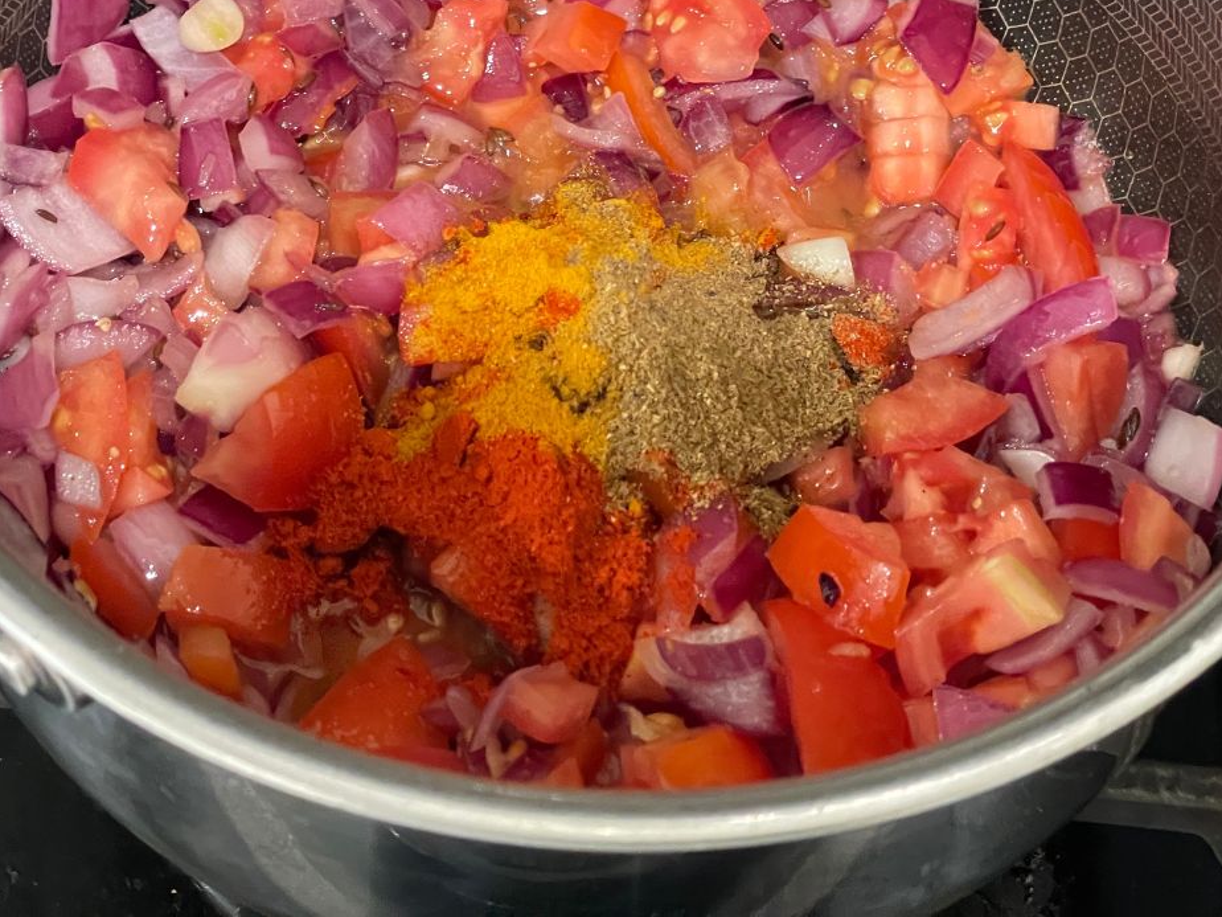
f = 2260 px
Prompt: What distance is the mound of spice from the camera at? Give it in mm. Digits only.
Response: 318

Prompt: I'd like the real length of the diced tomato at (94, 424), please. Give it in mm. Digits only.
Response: 25

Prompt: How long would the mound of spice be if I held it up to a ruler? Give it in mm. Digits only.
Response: 80

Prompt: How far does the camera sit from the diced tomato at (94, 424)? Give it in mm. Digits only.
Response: 318

